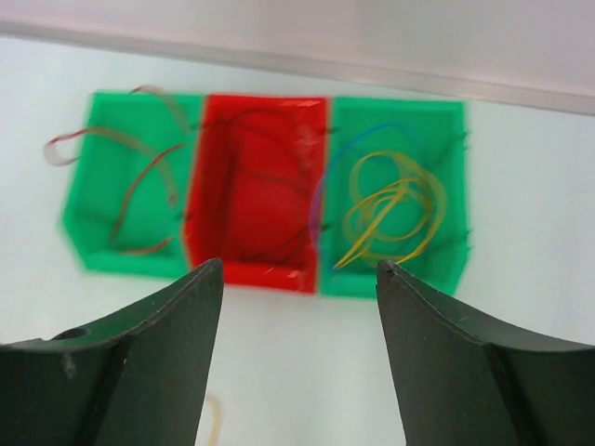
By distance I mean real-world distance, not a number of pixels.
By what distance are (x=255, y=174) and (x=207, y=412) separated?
24.9 cm

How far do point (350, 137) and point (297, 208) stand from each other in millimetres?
91

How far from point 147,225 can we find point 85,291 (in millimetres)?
98

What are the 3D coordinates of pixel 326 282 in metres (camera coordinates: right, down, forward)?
(0.023, 0.051, 0.330)

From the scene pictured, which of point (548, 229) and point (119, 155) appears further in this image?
point (119, 155)

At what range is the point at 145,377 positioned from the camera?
76mm

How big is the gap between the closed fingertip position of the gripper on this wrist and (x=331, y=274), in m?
0.18

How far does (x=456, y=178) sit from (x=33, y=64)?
0.54 m

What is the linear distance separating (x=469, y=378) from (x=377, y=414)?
31.4cm

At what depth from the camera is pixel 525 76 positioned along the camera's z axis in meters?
0.40

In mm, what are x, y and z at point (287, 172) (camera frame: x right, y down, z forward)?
(-15, -58, 399)

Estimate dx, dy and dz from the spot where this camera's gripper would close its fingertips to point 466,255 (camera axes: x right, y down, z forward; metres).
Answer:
(0.134, 0.007, 0.143)

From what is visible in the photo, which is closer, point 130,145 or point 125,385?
point 125,385

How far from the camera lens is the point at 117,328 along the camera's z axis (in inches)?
3.10

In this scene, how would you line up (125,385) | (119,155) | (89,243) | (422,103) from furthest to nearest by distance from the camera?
(119,155)
(89,243)
(422,103)
(125,385)

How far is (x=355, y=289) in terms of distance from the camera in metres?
0.33

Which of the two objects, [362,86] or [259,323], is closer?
[259,323]

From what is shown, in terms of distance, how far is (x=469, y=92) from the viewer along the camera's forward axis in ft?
1.38

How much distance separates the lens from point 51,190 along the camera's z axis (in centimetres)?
43.0

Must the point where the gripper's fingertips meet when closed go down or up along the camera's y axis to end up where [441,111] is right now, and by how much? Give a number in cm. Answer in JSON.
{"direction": "up", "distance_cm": 11.7}

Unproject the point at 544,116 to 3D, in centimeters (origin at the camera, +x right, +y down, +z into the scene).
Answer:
(26.4, -11.8, 39.0)

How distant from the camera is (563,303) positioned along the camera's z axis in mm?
346

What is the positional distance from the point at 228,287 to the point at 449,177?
242 millimetres

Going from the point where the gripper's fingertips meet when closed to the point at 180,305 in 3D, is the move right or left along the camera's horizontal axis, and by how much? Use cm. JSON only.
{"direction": "left", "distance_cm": 3.1}

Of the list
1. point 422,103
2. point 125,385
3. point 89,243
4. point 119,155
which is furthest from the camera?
point 119,155

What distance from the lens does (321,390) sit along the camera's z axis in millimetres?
349

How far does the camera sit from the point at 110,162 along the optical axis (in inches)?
15.09
